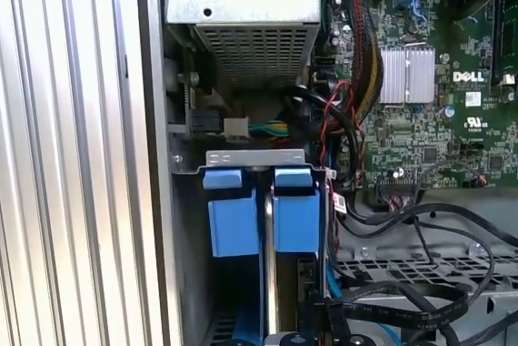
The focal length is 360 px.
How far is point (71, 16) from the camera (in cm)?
29.3
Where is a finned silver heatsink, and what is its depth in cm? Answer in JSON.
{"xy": [409, 66], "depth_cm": 28.7}
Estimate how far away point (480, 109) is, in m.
0.301
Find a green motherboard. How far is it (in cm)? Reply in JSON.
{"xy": [513, 134], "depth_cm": 30.6}
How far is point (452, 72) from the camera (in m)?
0.295
